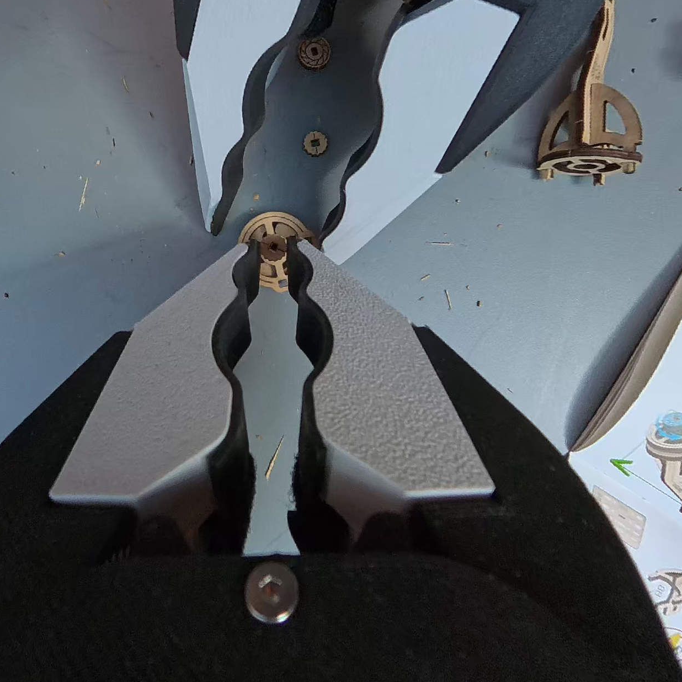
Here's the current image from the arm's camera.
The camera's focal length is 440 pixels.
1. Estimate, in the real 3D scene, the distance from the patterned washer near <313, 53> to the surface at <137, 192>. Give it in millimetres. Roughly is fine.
89 mm
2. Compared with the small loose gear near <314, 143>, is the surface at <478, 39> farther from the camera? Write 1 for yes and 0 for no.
0
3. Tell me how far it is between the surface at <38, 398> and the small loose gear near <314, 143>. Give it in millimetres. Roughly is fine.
149 mm
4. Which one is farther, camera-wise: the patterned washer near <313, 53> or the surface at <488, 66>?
the patterned washer near <313, 53>
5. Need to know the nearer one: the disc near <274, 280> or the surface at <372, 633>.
the surface at <372, 633>
